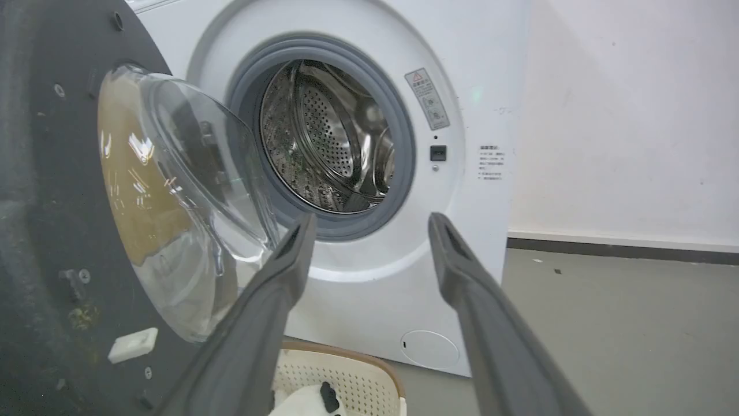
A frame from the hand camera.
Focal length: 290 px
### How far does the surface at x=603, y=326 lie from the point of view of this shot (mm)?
I'd say 647 millimeters.

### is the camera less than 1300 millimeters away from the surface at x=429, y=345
yes

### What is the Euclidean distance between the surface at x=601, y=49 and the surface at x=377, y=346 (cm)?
Roughly 85.7 centimeters.

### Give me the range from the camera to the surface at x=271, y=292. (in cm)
The depth is 7.5 centimeters.

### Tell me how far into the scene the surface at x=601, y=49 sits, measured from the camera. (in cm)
Roughly 64.4 centimeters from the viewpoint.

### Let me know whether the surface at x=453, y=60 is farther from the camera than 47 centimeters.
no

